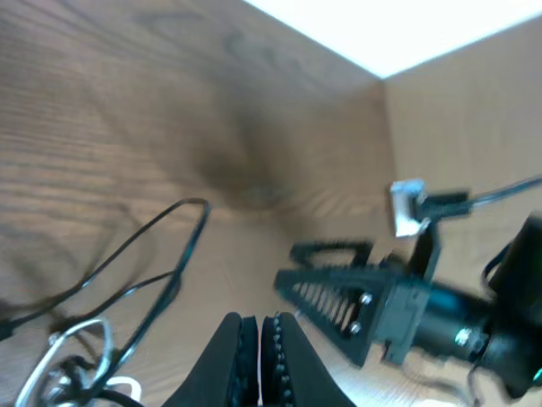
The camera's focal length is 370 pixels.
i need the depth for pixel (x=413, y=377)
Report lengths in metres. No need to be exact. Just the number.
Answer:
0.85
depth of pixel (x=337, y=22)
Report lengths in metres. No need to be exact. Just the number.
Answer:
0.70
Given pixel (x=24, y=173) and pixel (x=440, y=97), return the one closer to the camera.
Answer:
pixel (x=24, y=173)
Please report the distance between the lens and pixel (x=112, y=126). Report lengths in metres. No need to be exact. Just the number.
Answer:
0.38
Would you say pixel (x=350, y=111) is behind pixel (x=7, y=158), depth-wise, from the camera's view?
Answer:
yes
